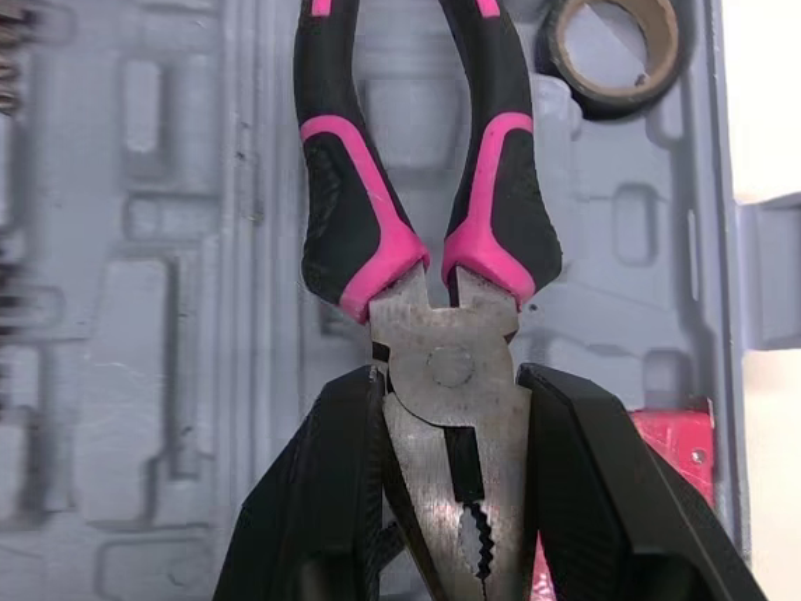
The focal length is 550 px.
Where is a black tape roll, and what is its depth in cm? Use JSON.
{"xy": [632, 95], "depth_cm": 15.4}
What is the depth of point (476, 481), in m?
0.08
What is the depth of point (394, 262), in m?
0.09
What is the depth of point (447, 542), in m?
0.08
